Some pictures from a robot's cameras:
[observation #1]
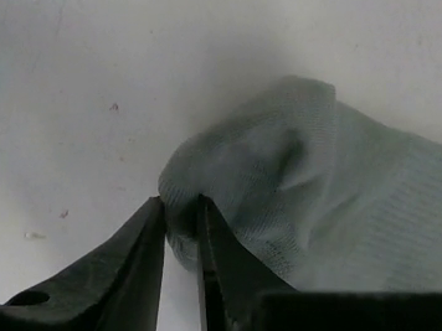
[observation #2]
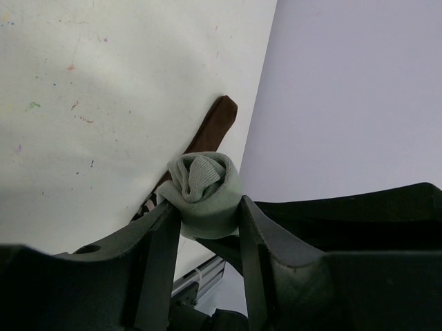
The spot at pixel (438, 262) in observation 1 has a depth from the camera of seven inches.
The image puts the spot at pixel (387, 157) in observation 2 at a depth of twenty-four inches.
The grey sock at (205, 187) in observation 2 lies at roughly five inches from the camera.
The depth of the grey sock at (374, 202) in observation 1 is six inches.
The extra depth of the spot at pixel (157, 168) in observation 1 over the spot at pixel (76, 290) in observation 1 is three inches.
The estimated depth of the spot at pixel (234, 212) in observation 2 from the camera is five inches.
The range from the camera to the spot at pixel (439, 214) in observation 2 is five inches.
